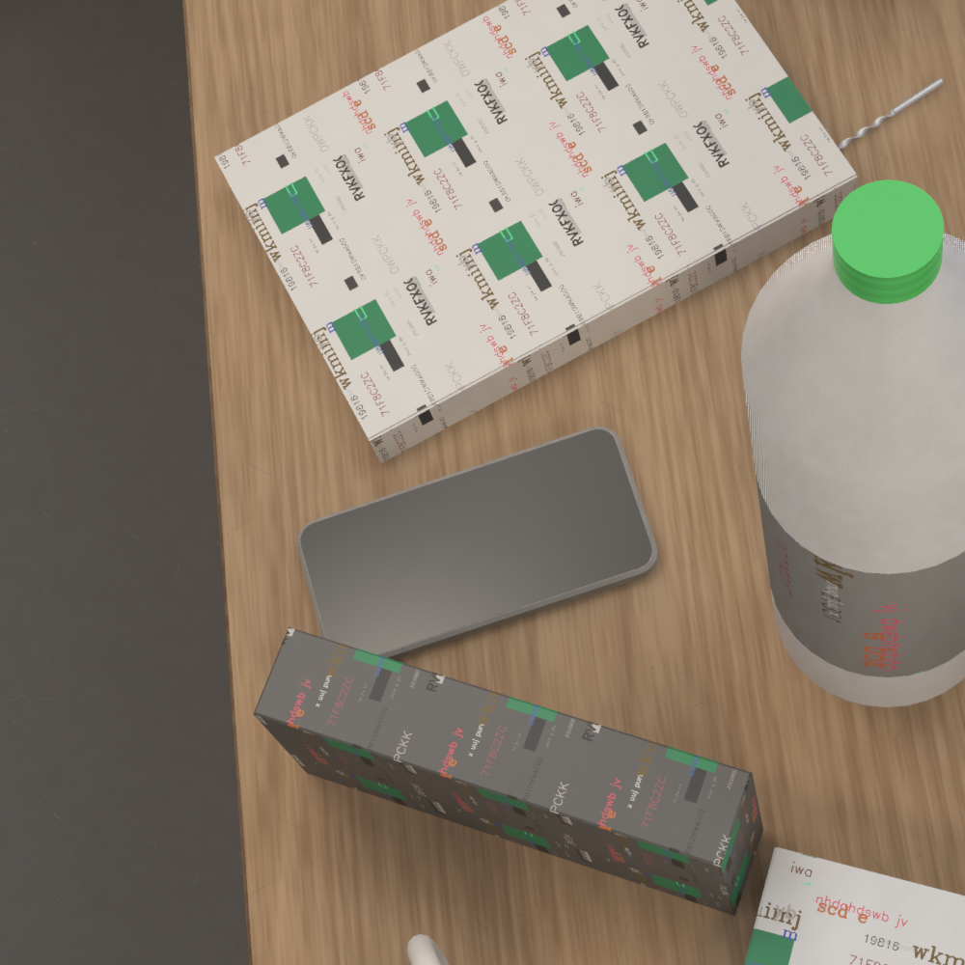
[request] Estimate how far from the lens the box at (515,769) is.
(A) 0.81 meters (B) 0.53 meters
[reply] A
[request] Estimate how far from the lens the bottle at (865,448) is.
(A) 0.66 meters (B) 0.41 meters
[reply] A
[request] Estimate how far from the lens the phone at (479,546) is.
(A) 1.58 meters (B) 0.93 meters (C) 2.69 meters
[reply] B
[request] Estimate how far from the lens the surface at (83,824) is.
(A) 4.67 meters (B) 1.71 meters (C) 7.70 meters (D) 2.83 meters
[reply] B
